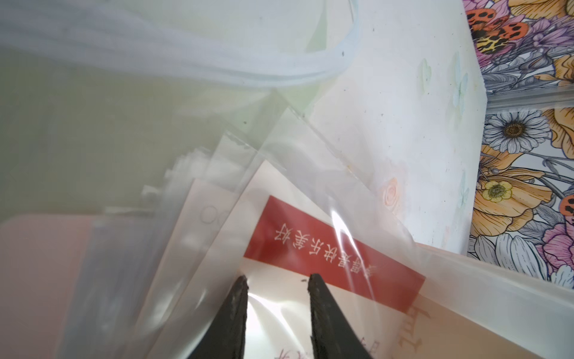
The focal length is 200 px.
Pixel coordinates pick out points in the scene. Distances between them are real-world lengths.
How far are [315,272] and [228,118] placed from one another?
9.4cm

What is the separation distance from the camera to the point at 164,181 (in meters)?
0.075

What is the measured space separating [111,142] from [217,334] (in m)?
0.066

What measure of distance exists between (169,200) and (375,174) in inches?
6.50

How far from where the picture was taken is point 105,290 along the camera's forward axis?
0.064 meters

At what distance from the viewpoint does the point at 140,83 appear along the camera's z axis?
0.222ft

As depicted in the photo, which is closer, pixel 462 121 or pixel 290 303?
pixel 290 303

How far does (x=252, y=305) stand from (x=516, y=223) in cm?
78.6

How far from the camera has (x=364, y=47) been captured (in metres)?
0.158

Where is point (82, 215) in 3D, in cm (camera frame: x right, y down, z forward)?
(-5.9, 1.2, 6.0)

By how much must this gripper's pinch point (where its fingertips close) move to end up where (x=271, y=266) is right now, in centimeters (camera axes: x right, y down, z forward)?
(-0.5, -0.6, 0.8)

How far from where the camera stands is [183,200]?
0.259ft

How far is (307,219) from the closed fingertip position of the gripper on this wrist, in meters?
0.036

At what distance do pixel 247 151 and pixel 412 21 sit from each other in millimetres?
238

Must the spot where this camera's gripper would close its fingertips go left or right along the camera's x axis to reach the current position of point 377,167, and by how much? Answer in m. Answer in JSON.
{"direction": "right", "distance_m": 0.087}

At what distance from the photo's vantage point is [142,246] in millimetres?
70

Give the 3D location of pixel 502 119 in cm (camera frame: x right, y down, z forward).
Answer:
(65.2, -14.9, 59.1)

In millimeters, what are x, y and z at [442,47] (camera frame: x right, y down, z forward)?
(225, -165, 281)

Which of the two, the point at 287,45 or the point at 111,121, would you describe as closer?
the point at 111,121

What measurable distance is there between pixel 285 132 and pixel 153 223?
7.3 centimetres

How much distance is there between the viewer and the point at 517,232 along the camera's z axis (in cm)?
53.7

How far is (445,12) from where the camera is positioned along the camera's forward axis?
0.923ft

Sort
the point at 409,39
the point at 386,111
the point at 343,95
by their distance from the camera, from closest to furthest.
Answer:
the point at 343,95 < the point at 386,111 < the point at 409,39

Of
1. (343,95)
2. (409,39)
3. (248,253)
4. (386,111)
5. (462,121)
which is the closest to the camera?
(248,253)

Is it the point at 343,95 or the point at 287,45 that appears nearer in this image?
the point at 287,45

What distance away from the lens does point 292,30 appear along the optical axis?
11.0cm

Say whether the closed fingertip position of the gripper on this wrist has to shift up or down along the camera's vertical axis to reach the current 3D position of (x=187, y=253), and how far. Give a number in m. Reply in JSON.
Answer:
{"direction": "up", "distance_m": 0.020}
